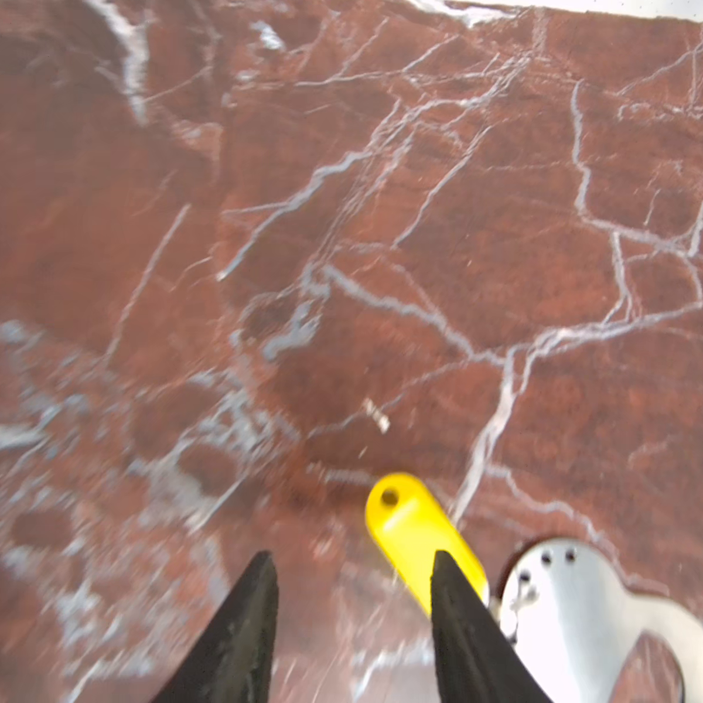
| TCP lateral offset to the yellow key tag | 0.8in right. |
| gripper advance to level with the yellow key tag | 1.2in. |
